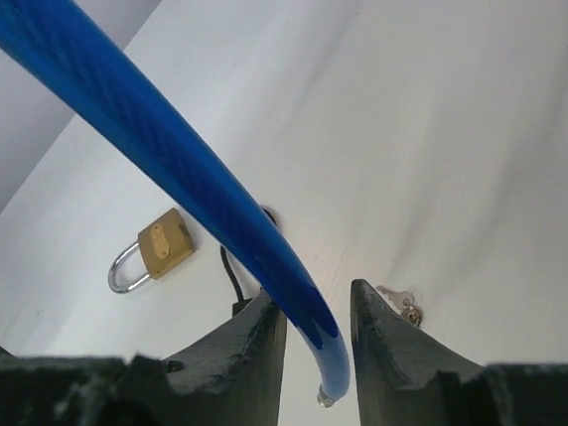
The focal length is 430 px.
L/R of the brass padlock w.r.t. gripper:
Left.
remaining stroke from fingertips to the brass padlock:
193 mm.
